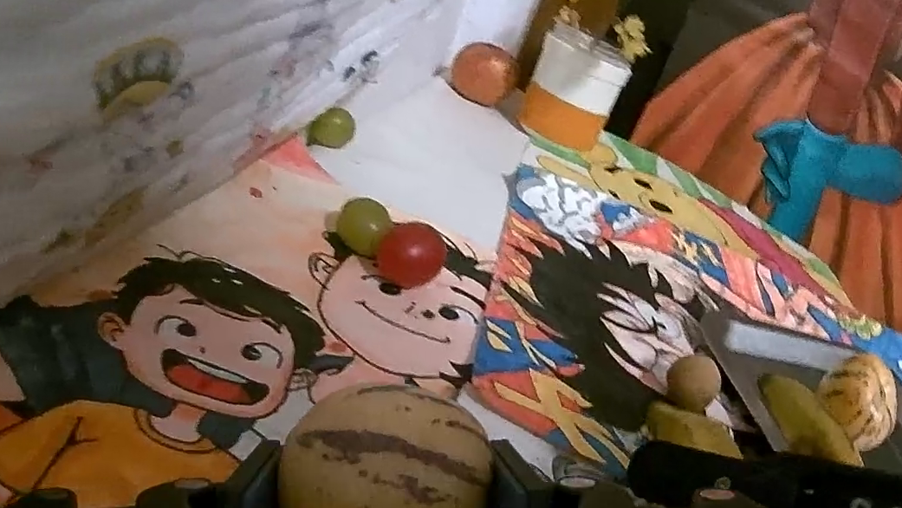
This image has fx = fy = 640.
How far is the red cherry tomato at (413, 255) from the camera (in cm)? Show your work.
Actual size ≈ 2.9 cm
Edges: (380, 239), (441, 269)
Size in the image = √((441 − 380)² + (269 − 239)²) = 68 px
Depth = focal length × actual size / size in the image = 640 × 2.9 / 68 = 27.3 cm
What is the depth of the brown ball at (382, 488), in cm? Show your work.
Actual size ≈ 4.2 cm
Edges: (279, 472), (484, 504)
Size in the image = √((484 − 279)² + (504 − 472)²) = 207 px
Depth = focal length × actual size / size in the image = 640 × 4.2 / 207 = 13.0 cm
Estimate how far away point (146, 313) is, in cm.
20.6
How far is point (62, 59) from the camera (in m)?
0.119
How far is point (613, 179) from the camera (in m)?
0.552
